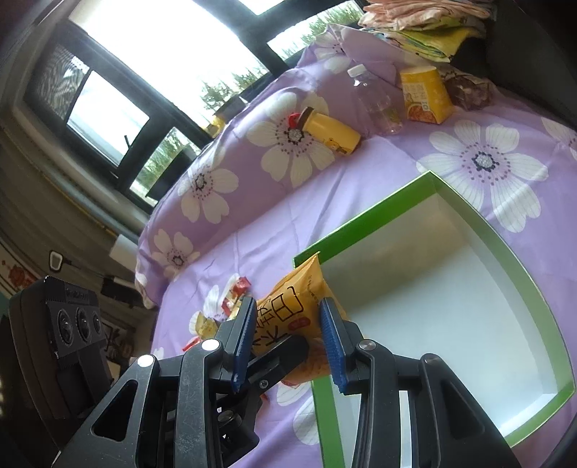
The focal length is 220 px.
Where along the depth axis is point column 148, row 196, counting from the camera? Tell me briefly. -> 132.4 cm or so.
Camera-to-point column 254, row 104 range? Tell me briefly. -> The depth is 54.7 cm.
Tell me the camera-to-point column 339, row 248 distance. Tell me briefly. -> It's 27.1 cm away.
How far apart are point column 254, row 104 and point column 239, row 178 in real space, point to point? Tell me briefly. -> Somewhere around 23.4 cm.
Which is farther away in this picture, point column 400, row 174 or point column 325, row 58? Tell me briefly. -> Point column 325, row 58.
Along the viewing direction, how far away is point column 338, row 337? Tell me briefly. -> Maybe 8.5 cm.
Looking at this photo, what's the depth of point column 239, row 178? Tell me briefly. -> Roughly 56.4 cm.
